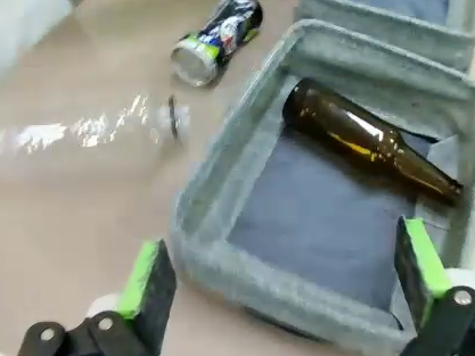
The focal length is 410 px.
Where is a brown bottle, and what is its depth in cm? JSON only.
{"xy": [314, 110], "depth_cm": 40.7}
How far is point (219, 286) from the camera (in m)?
0.290
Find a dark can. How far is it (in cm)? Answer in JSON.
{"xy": [204, 51], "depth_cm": 43.7}
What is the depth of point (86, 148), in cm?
41.4
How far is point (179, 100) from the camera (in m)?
0.461
